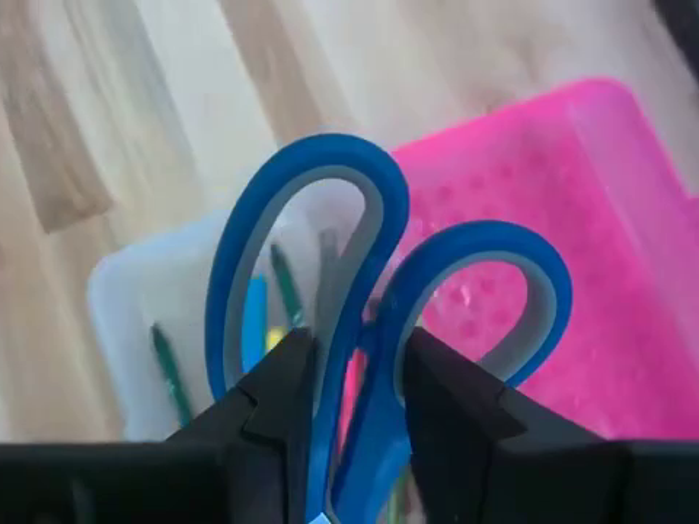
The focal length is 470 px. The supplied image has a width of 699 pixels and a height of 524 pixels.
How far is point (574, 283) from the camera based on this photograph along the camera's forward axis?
9.65 inches

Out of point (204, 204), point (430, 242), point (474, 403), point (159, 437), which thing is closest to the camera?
point (474, 403)

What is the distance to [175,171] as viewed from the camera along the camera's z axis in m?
0.242

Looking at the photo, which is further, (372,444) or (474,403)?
(372,444)

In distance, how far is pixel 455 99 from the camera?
261mm

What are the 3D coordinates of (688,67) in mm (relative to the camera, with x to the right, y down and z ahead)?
(184, -106, 275)

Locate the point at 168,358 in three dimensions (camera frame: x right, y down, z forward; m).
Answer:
(-0.088, 0.047, 0.221)

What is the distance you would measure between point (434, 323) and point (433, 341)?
14.1 centimetres

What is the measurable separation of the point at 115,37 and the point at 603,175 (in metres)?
0.272

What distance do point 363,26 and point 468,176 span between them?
103mm

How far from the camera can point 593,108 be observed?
24.5 cm

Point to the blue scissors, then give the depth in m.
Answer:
(386,313), 0.097 m

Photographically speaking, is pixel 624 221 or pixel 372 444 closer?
pixel 372 444

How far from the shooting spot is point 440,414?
76 millimetres

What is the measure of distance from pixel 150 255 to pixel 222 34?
5.11 inches

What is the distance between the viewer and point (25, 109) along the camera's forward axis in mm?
241

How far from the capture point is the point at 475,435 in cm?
6.4

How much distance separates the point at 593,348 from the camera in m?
0.241
